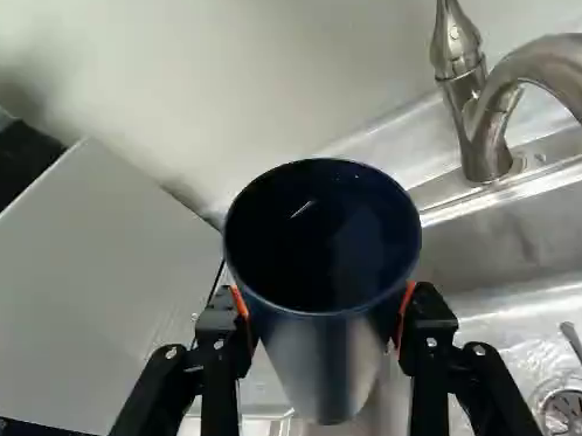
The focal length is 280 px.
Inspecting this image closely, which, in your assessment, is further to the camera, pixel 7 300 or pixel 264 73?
pixel 264 73

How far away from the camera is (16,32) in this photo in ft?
1.401

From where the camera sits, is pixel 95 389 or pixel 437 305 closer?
pixel 437 305

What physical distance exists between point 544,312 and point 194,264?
57.2 cm

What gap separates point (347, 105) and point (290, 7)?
0.144m

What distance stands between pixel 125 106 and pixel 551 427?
2.535ft

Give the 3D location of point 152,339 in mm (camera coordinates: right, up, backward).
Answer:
(-198, -176, -424)

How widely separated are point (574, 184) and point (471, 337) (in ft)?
0.893

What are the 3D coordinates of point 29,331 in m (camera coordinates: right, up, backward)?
(-0.280, -0.123, -0.325)

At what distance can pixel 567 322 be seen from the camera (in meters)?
0.352

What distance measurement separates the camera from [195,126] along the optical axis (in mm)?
495

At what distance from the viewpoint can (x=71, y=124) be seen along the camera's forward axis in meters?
0.533

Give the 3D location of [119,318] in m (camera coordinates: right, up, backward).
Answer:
(-0.229, -0.136, -0.400)

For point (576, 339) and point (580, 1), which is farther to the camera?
point (576, 339)

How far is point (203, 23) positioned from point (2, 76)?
1.190 ft

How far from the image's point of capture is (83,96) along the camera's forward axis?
19.21 inches

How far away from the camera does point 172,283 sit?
1.570 ft

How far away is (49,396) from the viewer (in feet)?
1.043

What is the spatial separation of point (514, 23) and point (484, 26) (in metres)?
0.036

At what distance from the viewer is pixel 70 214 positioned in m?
0.396

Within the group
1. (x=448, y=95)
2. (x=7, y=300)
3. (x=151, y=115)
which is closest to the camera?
(x=448, y=95)

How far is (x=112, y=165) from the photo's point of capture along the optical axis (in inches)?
18.21

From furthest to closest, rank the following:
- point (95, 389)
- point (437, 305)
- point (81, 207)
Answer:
point (81, 207) → point (95, 389) → point (437, 305)
